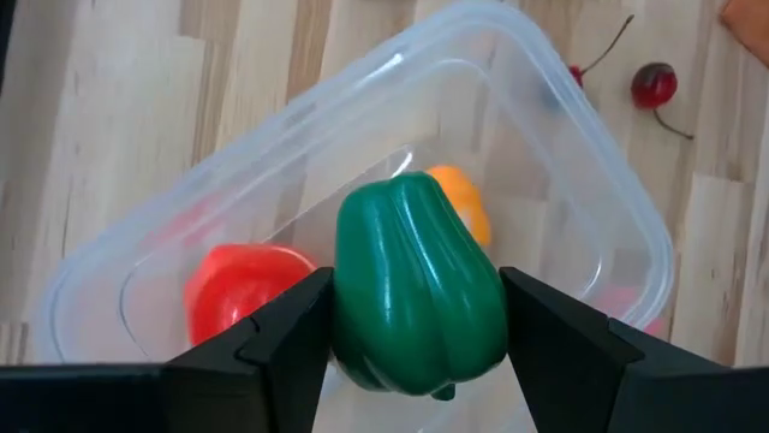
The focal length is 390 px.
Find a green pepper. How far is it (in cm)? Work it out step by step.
Pixel: (421, 310)
Opposite edges: (419, 173), (419, 395)
Span in pixels = 395 - 173 = 222 px
True span ≈ 5.2 cm
Distance = focal length × true span / span in pixels = 390 × 5.2 / 222 = 9.1 cm
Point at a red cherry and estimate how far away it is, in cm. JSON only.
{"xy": [655, 82], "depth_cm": 20.8}
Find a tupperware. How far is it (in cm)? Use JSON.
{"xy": [463, 98], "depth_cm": 20.9}
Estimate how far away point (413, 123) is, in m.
0.20
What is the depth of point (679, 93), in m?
0.23
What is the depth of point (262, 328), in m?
0.07
